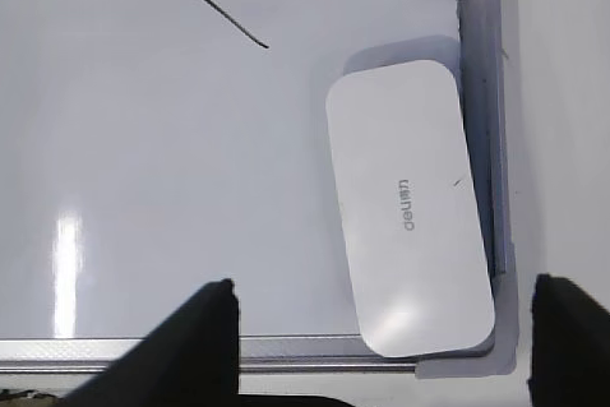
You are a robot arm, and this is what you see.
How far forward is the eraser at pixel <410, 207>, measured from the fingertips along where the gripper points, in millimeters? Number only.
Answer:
154
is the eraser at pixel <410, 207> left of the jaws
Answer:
No.
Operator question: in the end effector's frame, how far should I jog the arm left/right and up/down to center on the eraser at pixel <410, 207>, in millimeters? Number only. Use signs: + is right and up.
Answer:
16, -52
